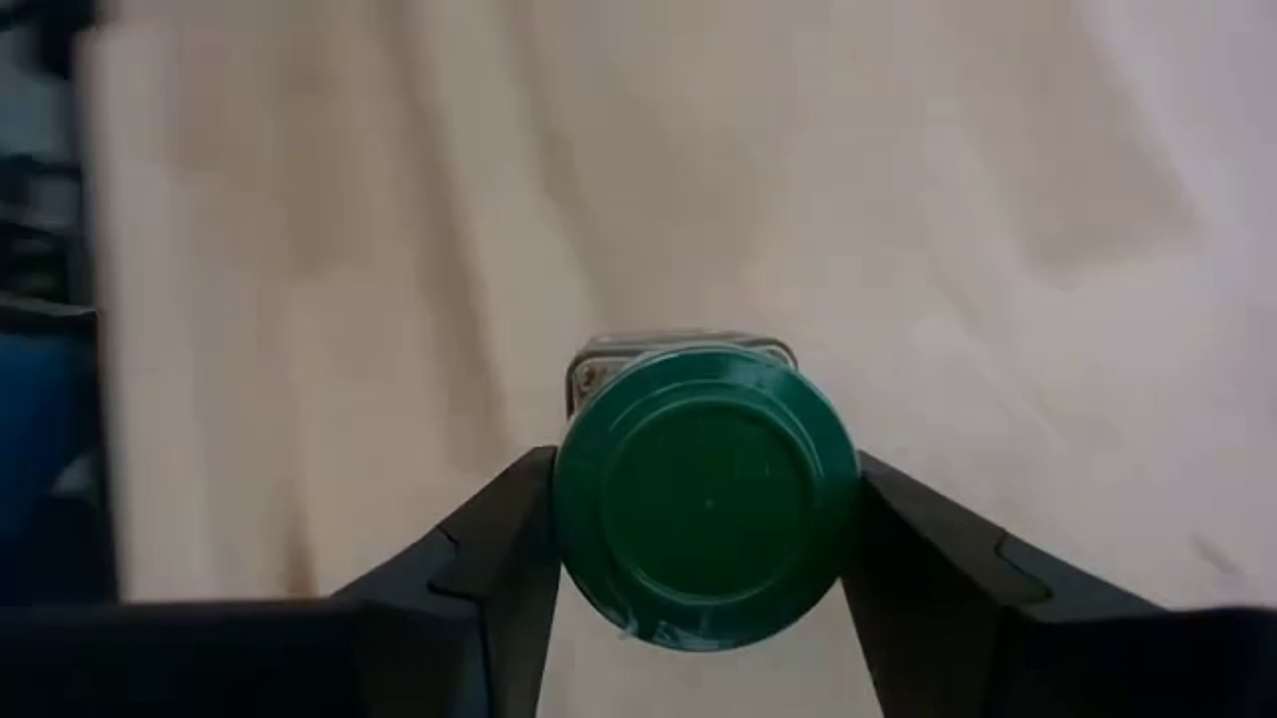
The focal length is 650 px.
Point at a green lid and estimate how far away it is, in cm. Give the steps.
Position in the image: (707, 471)
Edge pixels: (680, 649), (726, 347)
Size in pixels = sqrt((726 - 680)**2 + (649 - 347)**2) = 305 px
Actual size ~ 4.3 cm
Distance from the camera = focal length * actual size / size in pixels = 650 * 4.3 / 305 = 9.2 cm
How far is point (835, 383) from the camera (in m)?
0.216
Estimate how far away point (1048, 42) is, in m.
0.220
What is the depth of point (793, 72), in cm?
24.0
